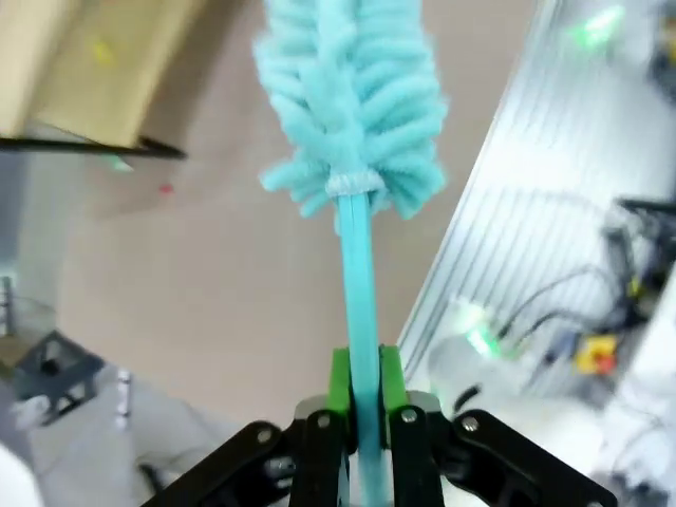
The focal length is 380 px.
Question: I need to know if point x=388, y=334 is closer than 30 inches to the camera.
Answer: yes

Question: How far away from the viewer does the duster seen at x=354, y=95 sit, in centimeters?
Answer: 10.9 centimeters

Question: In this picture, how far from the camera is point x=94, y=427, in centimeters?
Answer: 173.0 centimeters

